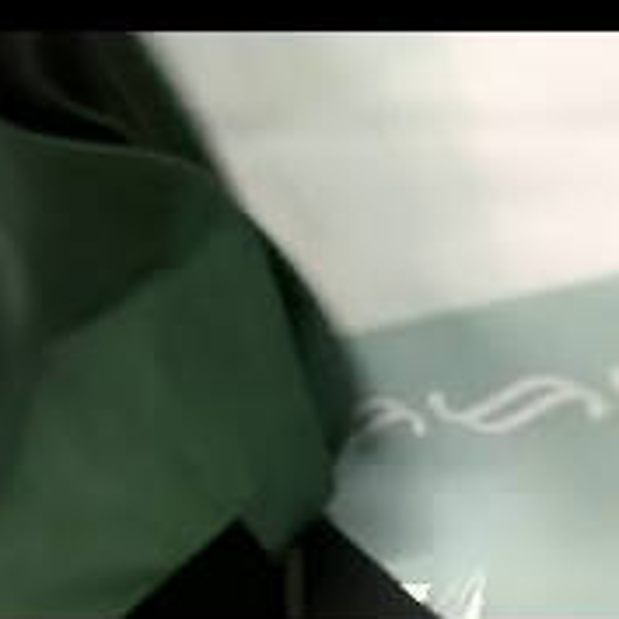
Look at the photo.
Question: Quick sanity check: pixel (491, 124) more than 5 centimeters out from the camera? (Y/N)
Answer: Y

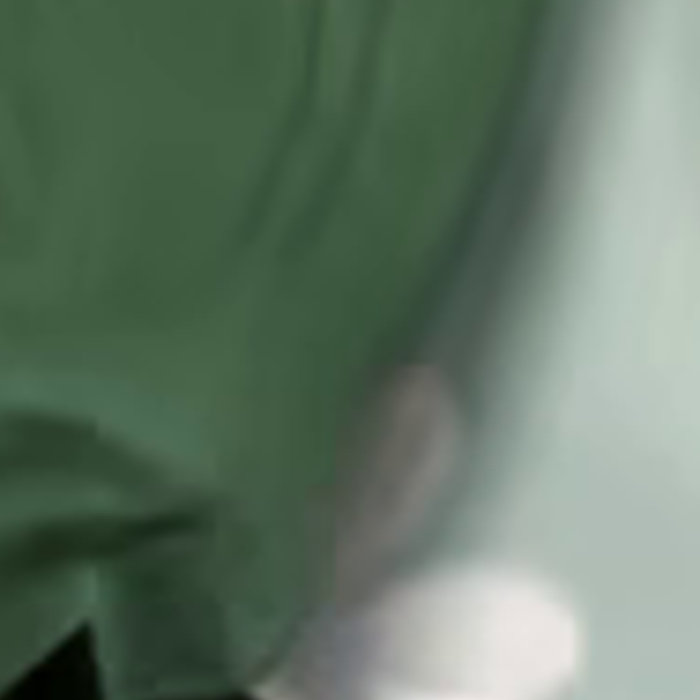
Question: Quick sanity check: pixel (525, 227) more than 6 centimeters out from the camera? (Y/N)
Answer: Y

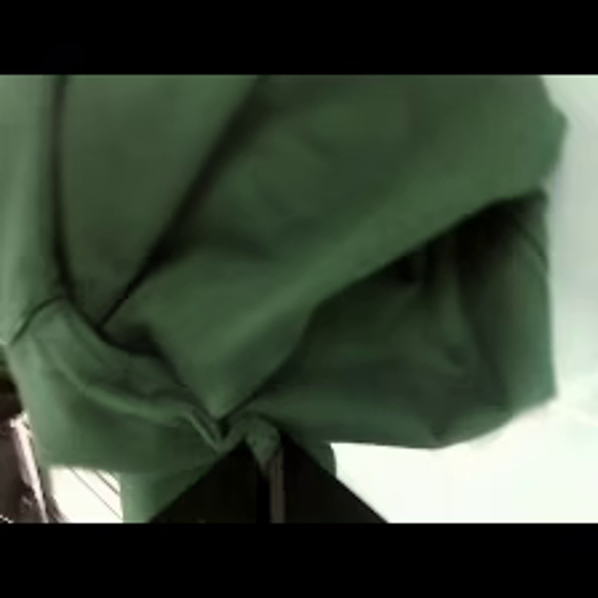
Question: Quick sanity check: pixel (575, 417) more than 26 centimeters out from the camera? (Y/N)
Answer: N

